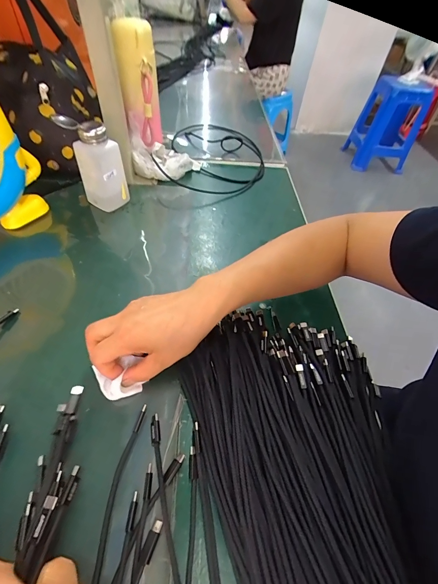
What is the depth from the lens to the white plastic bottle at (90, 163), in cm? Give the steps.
Opposite edges: (66, 116), (109, 212)
Real size across the view ≈ 16.4 cm
Size in pixels = √((109 - 66)² + (212 - 116)²) = 105 px
Focal length ≈ 280 px
Depth = focal length × real size / size in pixels = 280 × 16.4 / 105 = 43.7 cm
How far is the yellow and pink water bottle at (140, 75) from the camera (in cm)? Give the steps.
Opposite edges: (130, 17), (150, 148)
Real size across the view ≈ 24.4 cm
Size in pixels = √((150 - 130)² + (148 - 17)²) = 133 px
Depth = focal length × real size / size in pixels = 280 × 24.4 / 133 = 51.4 cm
